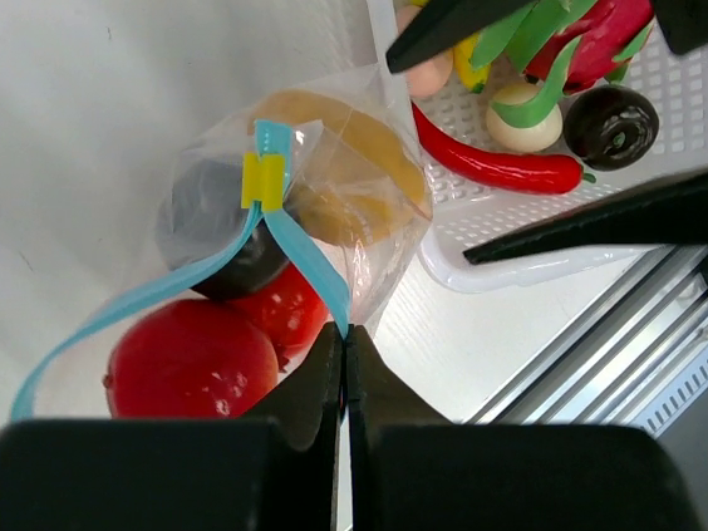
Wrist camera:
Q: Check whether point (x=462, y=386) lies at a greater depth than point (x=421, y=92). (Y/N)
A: Y
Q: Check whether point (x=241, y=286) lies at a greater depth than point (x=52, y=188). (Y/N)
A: N
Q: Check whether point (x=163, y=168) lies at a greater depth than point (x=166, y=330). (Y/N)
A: Y
